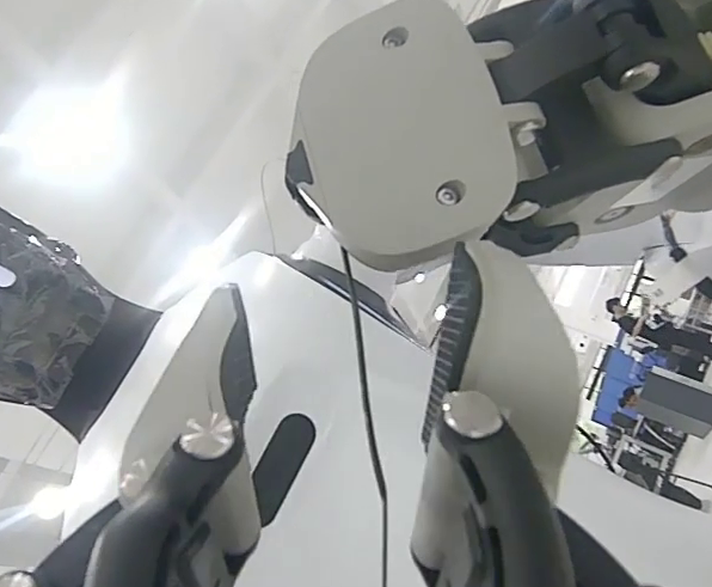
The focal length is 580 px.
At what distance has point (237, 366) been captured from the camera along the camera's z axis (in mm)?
110

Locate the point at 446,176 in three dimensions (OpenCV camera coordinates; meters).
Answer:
(0.019, -0.024, 0.120)

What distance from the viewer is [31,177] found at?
11.888 feet

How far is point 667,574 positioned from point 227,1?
434.2cm

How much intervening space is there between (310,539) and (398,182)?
0.27 metres

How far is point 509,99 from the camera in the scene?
4.80 inches

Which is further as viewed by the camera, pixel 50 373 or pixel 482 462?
pixel 50 373

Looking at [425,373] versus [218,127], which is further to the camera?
[218,127]

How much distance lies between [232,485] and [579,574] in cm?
4.9

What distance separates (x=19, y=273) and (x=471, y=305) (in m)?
0.48

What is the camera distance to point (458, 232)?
119 millimetres

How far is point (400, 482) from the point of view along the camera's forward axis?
346mm

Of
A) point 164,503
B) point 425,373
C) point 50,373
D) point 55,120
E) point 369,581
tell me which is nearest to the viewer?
point 164,503

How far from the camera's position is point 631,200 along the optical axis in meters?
0.16

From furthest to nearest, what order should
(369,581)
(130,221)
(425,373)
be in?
(130,221), (425,373), (369,581)

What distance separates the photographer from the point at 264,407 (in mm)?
355

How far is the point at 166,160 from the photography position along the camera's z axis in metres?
4.17

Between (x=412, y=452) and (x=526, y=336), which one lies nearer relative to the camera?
(x=526, y=336)

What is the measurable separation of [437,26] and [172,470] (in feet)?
0.34

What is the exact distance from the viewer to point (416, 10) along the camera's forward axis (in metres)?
0.12

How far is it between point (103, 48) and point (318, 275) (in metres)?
3.84

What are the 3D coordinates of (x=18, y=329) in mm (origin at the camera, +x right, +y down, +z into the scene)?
(-282, 30, 456)

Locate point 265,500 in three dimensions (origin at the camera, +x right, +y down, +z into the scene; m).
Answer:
(-0.052, 0.124, 0.338)
